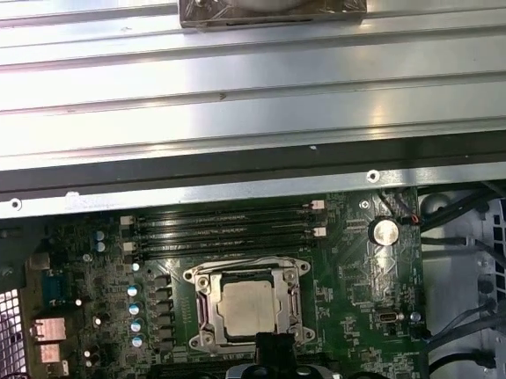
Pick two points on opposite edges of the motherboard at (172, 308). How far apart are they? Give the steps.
Physical size ≈ 30.3 cm
Edge pixels: (33, 322), (422, 285)
Apparent size = √((422 − 33)² + (322 − 285)²) = 391 px
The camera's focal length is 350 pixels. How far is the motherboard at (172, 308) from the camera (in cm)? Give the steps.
Depth = focal length × physical size / apparent size = 350 × 30.3 / 391 = 27.1 cm
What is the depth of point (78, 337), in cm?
28.6
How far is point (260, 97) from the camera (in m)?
0.306
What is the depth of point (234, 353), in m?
0.284
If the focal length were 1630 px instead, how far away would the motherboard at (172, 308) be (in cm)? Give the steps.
Depth = focal length × physical size / apparent size = 1630 × 30.3 / 391 = 126.3 cm
